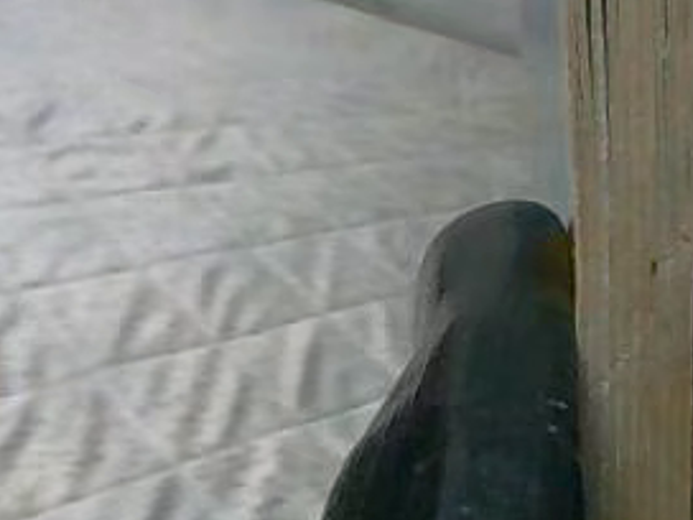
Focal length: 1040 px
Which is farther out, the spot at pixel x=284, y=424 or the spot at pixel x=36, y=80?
the spot at pixel x=36, y=80
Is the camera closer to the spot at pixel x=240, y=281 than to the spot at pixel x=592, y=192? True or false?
false
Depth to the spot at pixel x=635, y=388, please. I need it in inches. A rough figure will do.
3 inches
